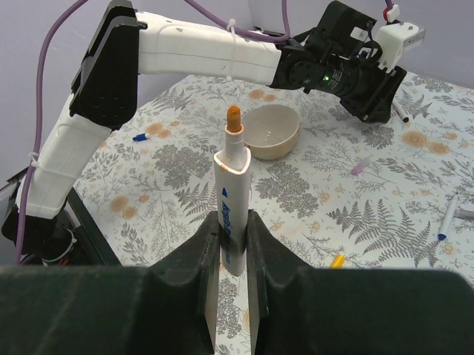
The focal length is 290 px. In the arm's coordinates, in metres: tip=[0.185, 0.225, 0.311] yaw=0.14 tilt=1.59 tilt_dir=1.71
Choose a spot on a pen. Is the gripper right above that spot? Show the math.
Pen: at (445, 227)
Where the gripper would land: (289, 344)
Error right in the image ≈ 0.235 m
Error up in the image ≈ 0.136 m
Image right, in the arm's axes = (cos(yaw), sin(yaw)) = (cos(0.14), sin(0.14)) = (0.990, 0.140)
Image up, in the arm's axes = (-sin(yaw), cos(yaw)) = (-0.140, 0.990)
Move = error right × image right + error up × image up = 0.235 × (0.990, 0.140) + 0.136 × (-0.140, 0.990) = (0.214, 0.168) m
Target = tip + move = (0.185, 0.225) + (0.214, 0.168) = (0.399, 0.393) m
Length of the move = √(0.214² + 0.168²) = 0.272 m
Lined up (within 0.02 m)? 0.272 ≥ 0.02, so no
